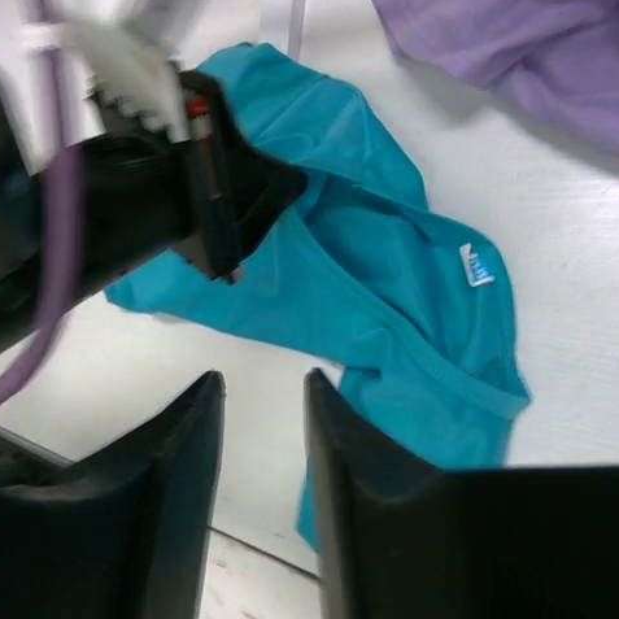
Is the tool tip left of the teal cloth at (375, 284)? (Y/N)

Y

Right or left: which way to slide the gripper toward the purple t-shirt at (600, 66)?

Right

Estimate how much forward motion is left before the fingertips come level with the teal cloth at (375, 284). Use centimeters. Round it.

15 centimetres

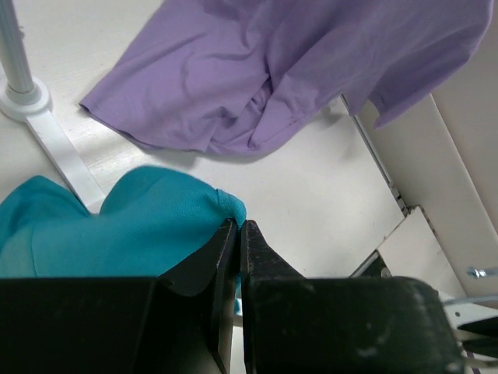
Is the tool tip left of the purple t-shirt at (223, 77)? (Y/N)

N

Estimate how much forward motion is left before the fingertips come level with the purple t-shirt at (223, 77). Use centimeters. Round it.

41 centimetres

